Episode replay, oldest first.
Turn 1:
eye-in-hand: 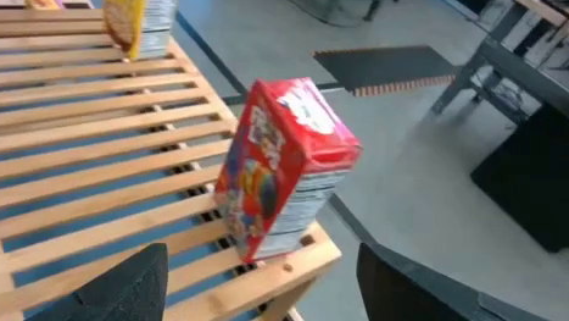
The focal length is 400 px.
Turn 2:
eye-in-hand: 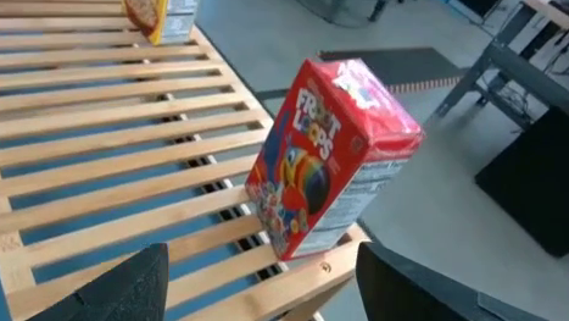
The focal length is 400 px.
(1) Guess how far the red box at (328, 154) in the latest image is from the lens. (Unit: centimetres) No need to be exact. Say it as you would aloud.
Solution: Twenty-two centimetres
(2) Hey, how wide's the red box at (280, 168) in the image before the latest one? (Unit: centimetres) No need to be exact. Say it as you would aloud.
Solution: Eight centimetres
